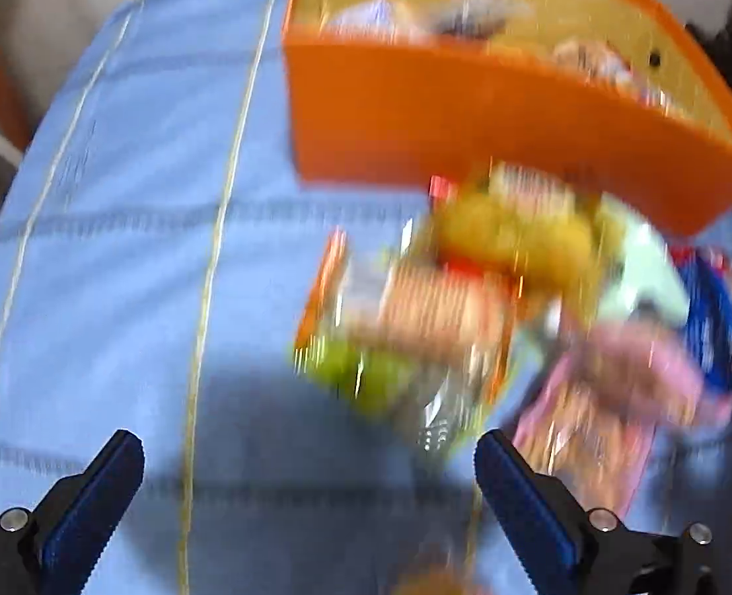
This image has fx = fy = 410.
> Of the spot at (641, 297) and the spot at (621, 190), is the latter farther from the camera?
Yes
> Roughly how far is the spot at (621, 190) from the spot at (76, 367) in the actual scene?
36 cm
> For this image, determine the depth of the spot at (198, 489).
18 cm
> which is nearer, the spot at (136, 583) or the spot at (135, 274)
The spot at (136, 583)
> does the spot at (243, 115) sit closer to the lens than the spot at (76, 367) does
No
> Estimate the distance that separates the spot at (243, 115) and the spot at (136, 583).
32 cm
